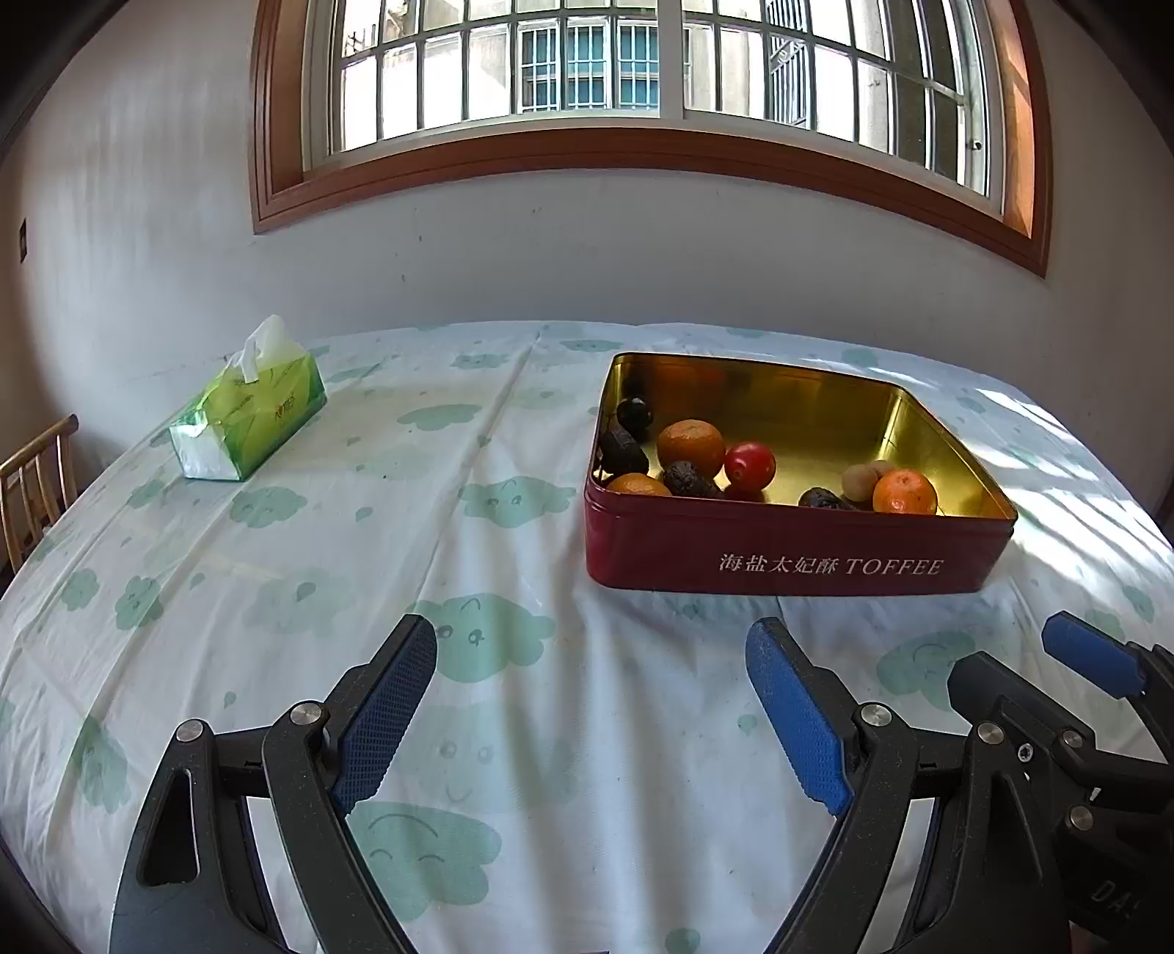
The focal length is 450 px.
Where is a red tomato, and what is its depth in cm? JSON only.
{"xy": [748, 461], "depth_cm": 24.4}
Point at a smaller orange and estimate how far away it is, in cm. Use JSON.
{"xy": [902, 492], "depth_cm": 20.9}
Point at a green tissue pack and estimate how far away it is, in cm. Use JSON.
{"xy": [266, 392], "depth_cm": 29.3}
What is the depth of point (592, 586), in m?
0.202
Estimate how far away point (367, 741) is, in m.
0.069
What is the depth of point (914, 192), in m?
0.453
